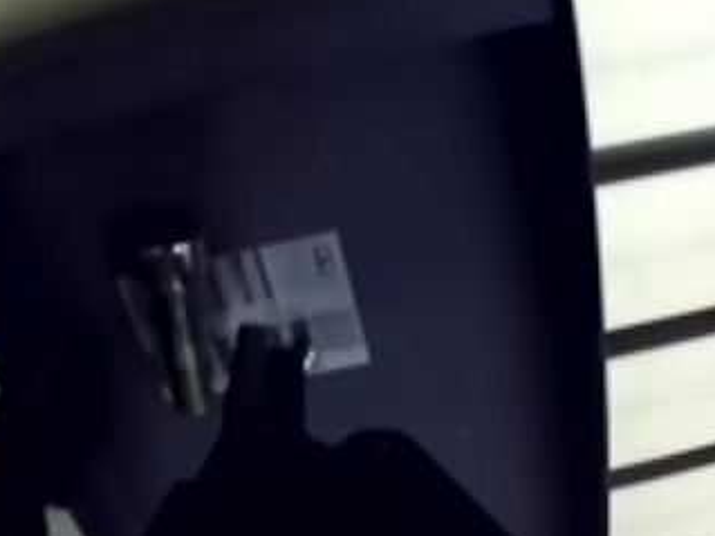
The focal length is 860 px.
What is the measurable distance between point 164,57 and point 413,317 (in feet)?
0.283

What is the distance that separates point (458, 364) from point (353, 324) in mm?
29

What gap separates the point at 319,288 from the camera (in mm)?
189

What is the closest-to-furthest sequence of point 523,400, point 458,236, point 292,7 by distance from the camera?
point 292,7 → point 458,236 → point 523,400

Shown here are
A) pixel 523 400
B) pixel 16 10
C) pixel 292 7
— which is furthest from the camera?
pixel 523 400

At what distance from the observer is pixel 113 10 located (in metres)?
0.159

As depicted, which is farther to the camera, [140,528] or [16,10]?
[140,528]

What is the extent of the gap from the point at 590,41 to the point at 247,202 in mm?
79

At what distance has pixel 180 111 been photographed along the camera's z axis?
16.7 centimetres

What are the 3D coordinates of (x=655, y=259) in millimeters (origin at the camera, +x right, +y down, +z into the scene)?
(72, -2, 199)

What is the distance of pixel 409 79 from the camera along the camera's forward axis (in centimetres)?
16.7

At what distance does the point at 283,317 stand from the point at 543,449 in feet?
0.262

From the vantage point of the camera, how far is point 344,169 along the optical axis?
17.6 cm

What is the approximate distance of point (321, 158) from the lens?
0.571ft

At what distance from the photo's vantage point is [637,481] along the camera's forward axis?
24.0 centimetres

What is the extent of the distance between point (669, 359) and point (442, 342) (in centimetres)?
6.5

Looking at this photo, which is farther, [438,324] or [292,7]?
[438,324]

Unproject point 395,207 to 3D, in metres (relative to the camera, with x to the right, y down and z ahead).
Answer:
(0.008, -0.013, 0.181)

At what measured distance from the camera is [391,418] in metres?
0.210

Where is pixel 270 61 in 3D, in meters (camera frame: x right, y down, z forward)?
(-0.014, -0.034, 0.138)

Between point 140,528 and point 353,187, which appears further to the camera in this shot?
point 140,528

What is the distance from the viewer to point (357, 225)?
0.597 feet

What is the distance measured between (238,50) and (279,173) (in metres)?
0.042
